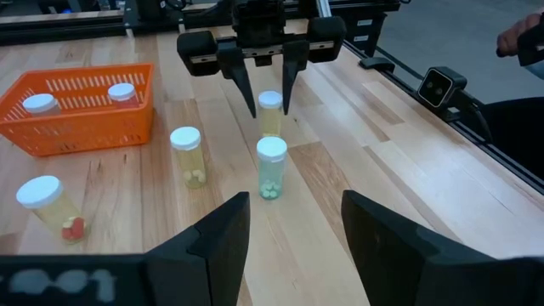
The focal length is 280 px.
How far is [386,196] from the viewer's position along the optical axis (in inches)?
11.10

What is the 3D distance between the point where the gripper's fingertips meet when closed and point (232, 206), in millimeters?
31

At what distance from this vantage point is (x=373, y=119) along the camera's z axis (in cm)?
38.1

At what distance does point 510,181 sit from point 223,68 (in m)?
0.346

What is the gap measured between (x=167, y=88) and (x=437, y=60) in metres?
2.598

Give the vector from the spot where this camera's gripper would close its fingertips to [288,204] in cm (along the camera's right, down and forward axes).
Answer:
(0.4, 2.9, 16.2)

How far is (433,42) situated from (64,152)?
3.149 meters

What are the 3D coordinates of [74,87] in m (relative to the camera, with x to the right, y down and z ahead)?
(-0.260, -0.089, 0.354)

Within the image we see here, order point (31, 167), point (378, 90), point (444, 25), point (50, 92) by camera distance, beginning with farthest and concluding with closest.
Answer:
point (444, 25)
point (378, 90)
point (50, 92)
point (31, 167)

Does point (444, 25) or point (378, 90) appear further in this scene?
point (444, 25)

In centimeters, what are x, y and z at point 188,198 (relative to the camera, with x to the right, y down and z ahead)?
(-8.5, 4.3, 27.3)

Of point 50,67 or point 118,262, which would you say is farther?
point 50,67

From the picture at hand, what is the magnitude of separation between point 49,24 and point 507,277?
784 mm

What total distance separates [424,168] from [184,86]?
1.170ft

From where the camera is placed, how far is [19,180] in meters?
0.283

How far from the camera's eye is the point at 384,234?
2.85 inches

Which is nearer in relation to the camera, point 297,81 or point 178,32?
point 297,81

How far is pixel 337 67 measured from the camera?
495mm

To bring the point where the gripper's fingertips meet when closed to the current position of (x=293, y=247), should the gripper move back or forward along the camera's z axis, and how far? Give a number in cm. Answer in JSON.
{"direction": "forward", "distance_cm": 12.9}

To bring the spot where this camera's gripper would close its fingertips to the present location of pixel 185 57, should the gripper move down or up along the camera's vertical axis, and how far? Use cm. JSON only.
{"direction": "up", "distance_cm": 13.0}

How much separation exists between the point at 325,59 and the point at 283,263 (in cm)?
25.6

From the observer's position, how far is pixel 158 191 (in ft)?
0.914

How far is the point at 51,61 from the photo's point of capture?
48.3 cm

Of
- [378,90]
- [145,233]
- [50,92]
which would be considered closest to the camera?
[145,233]

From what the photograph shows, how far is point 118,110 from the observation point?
0.929 feet

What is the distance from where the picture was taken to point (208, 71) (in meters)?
0.354

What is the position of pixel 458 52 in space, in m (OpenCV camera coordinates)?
(1.697, -0.947, 2.501)
